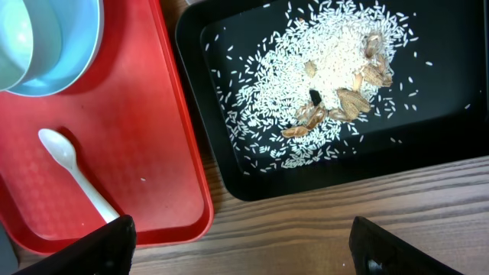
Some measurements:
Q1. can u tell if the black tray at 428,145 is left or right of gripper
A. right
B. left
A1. A. right

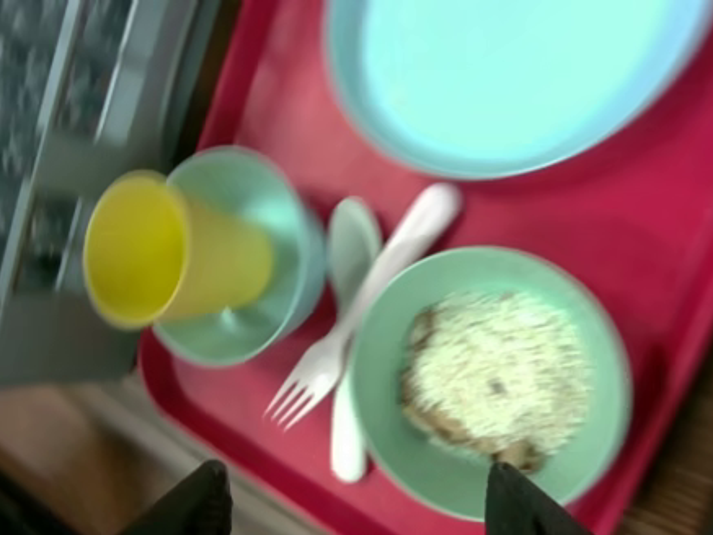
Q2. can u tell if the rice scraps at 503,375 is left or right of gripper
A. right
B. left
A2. A. right

